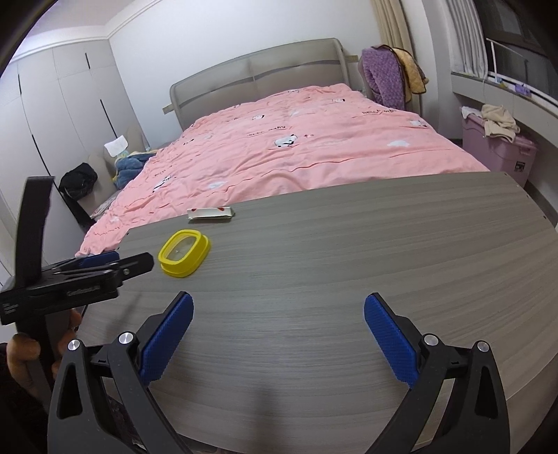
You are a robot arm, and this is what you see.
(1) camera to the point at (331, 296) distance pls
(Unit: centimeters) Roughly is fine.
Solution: 18 centimeters.
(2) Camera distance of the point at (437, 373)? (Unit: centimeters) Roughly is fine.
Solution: 4 centimeters.
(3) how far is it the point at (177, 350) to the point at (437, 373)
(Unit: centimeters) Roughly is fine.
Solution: 21 centimeters.
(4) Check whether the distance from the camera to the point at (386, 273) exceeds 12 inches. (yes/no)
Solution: No.
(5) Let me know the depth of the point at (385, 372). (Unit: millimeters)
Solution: 117 millimeters.
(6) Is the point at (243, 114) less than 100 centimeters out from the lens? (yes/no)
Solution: No.
